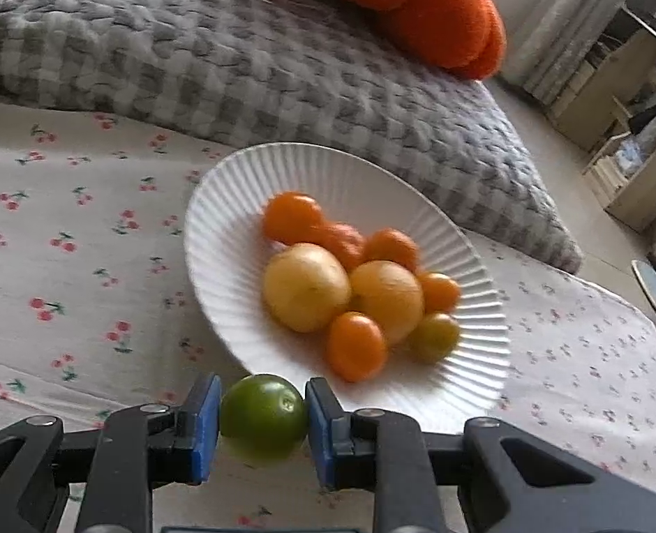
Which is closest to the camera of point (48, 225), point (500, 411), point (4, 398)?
point (4, 398)

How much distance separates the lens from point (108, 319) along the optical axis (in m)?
0.247

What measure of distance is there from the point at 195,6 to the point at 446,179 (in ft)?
0.823

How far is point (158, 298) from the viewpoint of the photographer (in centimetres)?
26.9

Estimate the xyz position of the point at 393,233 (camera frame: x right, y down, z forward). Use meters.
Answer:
(0.041, -0.021, 0.324)

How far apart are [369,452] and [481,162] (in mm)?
397

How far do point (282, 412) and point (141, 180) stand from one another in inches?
8.66

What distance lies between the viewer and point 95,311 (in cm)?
24.5

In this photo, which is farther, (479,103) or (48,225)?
(479,103)

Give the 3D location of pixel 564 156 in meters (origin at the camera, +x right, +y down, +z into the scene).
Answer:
(1.031, -0.467, 2.053)

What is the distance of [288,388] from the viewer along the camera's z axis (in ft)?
0.467

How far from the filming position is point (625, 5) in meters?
1.917

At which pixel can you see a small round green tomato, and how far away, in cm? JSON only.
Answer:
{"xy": [264, 421], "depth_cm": 13.5}

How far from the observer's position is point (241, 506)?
22.0 cm

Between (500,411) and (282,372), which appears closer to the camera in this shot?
(282,372)

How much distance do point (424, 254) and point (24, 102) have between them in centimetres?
30.1

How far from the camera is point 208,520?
0.683 feet

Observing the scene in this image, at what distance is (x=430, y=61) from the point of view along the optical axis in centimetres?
49.2
